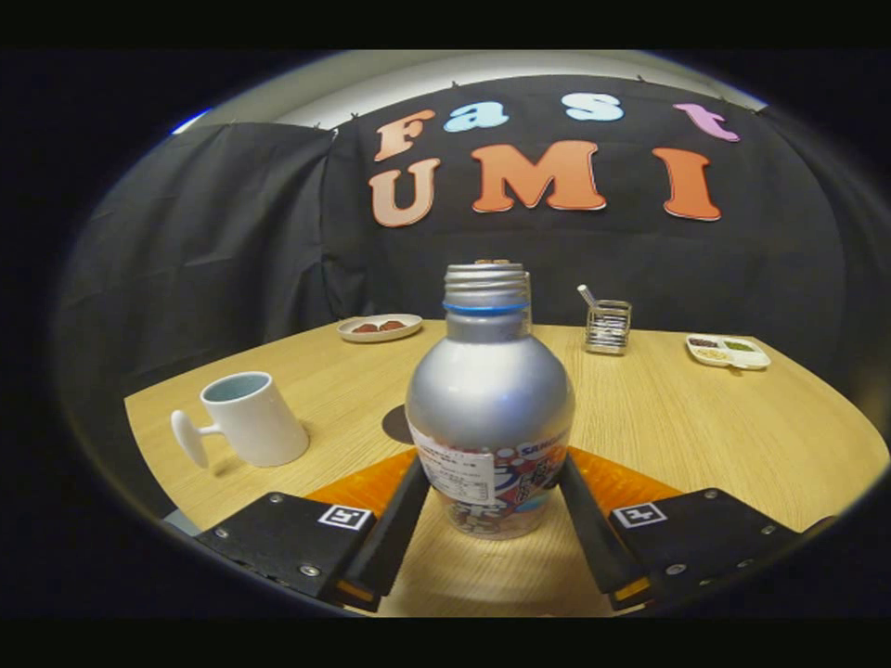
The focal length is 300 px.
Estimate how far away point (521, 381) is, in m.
0.097
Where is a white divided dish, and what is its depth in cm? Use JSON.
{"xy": [728, 352], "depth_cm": 44.1}
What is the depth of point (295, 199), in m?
0.823
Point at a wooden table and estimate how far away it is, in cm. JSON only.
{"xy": [718, 427], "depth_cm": 24.9}
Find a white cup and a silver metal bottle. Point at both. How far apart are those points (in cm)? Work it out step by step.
White cup: pixel (252, 417), depth ≈ 18.9 cm
Silver metal bottle: pixel (491, 399), depth ≈ 9.4 cm
Difference in the image plane ≈ 19.8 cm
Depth difference = 18.9 - 9.4 = 9.5 cm
Total distance = sqrt(difference in the image plane^2 + depth difference^2) = sqrt(19.8^2 + 9.5^2) = 22.0 cm
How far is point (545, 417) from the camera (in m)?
0.098
